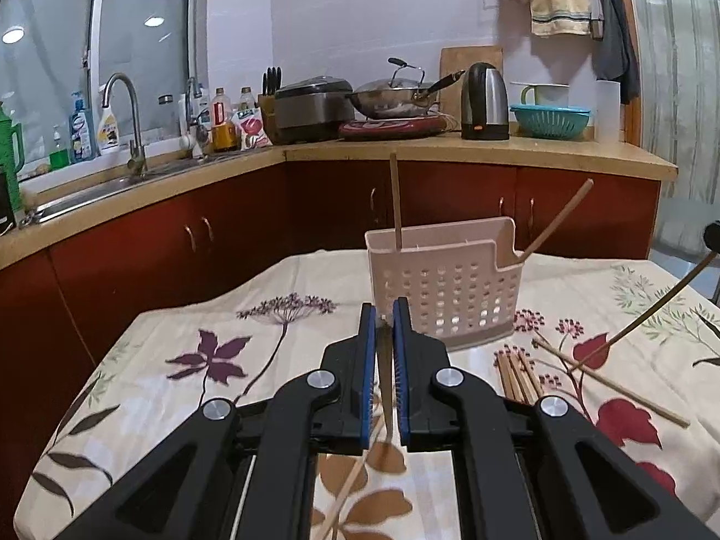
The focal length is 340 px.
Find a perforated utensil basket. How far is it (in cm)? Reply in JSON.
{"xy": [458, 274], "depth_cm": 36.2}
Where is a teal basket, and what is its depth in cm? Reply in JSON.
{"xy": [537, 120], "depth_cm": 95.2}
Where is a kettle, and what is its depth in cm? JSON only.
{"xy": [483, 95], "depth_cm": 87.0}
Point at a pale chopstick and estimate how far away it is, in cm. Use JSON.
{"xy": [574, 202], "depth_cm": 32.5}
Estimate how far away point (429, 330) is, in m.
0.386
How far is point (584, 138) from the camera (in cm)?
101.0
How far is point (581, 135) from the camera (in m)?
1.011
